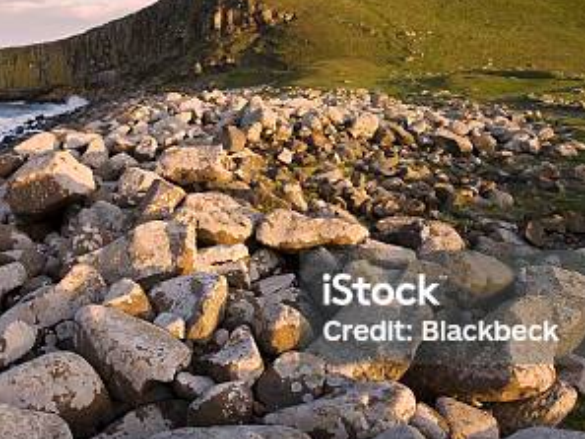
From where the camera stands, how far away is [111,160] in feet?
44.2

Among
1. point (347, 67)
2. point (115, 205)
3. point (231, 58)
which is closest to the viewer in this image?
point (115, 205)

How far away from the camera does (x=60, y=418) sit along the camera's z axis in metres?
5.85

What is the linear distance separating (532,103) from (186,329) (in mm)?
30840

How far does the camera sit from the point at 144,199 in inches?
426

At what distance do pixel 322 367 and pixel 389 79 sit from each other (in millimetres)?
44360

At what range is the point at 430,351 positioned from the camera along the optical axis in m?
8.06

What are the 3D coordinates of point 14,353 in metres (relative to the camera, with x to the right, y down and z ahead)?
(-2.63, 1.28, 7.06)

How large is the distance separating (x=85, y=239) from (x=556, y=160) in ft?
43.4

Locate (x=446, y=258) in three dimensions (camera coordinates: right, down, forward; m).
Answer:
(1.77, 0.45, 9.32)

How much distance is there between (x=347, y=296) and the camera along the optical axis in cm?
888

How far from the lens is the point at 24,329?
284 inches

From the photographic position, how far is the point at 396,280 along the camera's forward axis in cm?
904

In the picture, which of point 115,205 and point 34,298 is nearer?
point 34,298

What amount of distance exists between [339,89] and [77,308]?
3235 cm

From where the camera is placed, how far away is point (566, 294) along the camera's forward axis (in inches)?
363

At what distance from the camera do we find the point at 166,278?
28.4ft

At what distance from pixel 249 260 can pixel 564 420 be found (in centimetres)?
387

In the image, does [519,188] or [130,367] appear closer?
[130,367]

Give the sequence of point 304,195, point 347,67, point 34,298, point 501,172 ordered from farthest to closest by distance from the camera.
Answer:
point 347,67 → point 501,172 → point 304,195 → point 34,298

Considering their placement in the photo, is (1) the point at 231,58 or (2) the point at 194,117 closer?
(2) the point at 194,117

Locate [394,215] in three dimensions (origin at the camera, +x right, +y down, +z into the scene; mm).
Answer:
(1893, -90, 14803)

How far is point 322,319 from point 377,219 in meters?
6.24
